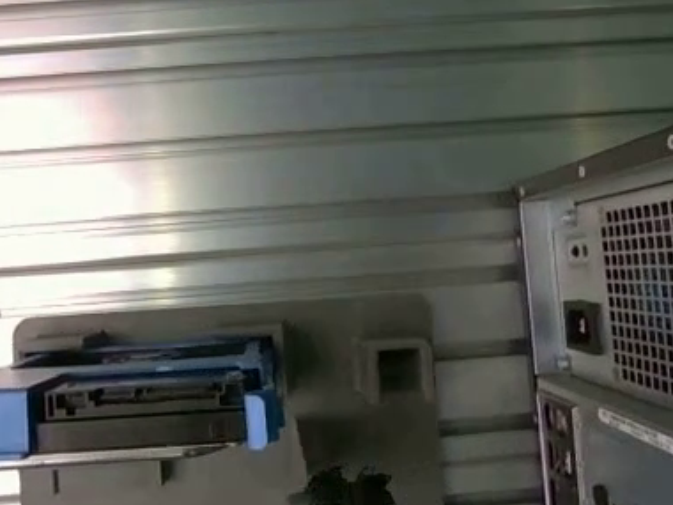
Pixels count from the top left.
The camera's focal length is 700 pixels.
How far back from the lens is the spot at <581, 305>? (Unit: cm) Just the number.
33.9
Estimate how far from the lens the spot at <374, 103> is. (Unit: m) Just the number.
0.379
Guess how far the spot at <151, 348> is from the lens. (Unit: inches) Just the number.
13.5
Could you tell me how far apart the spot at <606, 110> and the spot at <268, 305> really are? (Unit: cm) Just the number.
21.2
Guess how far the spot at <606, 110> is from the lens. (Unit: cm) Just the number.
38.9
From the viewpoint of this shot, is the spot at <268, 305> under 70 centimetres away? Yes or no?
Yes
